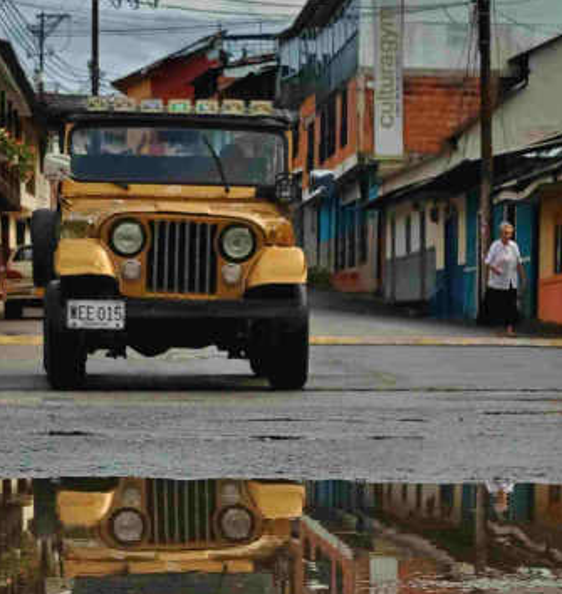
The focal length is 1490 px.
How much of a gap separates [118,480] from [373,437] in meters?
2.55

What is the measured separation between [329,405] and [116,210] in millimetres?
2843

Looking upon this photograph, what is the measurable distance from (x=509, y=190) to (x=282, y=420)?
25.0 m

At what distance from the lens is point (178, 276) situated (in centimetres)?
1294

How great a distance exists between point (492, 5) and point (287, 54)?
18.5 meters

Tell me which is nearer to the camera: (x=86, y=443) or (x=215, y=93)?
(x=86, y=443)

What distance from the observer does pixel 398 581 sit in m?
4.22

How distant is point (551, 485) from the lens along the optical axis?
21.2 feet

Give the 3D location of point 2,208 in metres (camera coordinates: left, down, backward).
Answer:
(10.42, -3.30, -55.77)

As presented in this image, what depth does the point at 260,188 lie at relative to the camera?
1355 cm

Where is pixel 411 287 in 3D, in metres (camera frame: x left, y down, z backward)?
(-4.04, -0.28, -46.32)

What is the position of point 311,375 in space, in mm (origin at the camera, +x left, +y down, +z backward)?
(-311, 805, -15387)

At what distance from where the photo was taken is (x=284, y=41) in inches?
2575

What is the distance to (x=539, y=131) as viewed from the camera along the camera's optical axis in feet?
139

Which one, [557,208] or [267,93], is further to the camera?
[267,93]

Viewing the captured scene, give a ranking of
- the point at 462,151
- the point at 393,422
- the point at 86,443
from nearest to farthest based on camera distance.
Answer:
the point at 86,443, the point at 393,422, the point at 462,151

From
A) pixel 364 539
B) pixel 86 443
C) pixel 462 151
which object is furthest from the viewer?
pixel 462 151

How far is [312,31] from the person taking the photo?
5755 centimetres

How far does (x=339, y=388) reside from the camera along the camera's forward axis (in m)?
13.4

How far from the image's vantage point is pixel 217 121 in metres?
13.6

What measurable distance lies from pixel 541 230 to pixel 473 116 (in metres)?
8.73

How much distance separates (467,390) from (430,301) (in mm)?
29624

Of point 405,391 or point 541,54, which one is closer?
point 405,391
